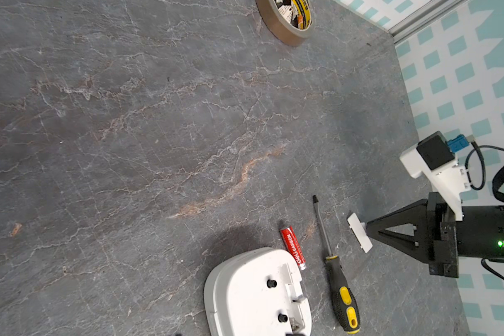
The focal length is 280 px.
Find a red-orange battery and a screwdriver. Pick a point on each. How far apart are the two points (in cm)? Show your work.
Red-orange battery: at (290, 241), depth ≈ 30.8 cm
Screwdriver: at (343, 302), depth ≈ 32.4 cm
Gap across the image ≈ 9.4 cm
Depth gap = 32.4 - 30.8 = 1.6 cm
Distance = √(gap across the image² + depth gap²) = √(9.4² + 1.6²) = 9.5 cm
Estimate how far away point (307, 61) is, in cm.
41.8
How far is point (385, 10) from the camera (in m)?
0.626
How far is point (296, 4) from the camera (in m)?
0.415
